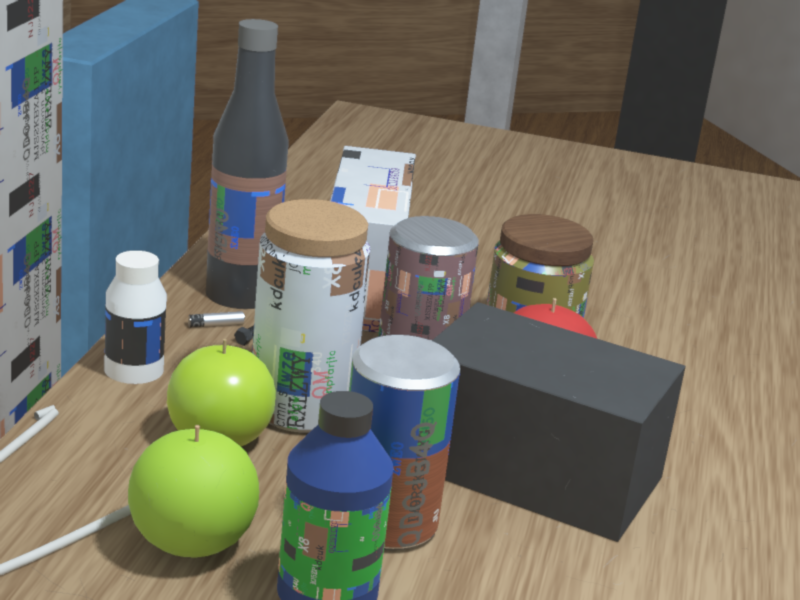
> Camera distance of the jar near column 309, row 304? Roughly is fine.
98 cm
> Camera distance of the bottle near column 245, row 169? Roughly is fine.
114 cm
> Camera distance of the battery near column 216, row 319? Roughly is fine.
116 cm
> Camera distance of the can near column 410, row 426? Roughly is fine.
87 cm
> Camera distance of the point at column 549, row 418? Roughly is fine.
94 cm
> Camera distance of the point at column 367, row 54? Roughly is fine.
429 cm
